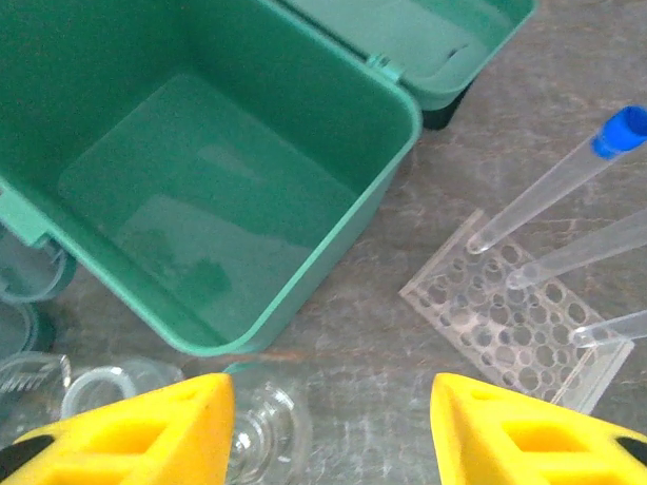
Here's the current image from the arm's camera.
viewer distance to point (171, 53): 320 mm
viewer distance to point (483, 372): 283 mm
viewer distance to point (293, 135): 313 mm
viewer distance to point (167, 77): 337 mm
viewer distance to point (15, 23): 223 mm
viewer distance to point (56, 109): 276 mm
